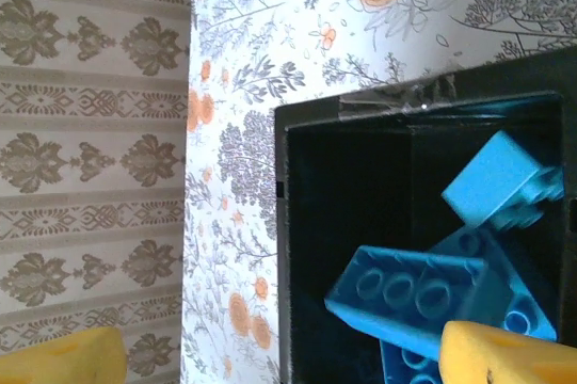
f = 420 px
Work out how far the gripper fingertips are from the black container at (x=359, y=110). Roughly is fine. 0.08 m.
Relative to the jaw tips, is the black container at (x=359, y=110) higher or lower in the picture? Higher.
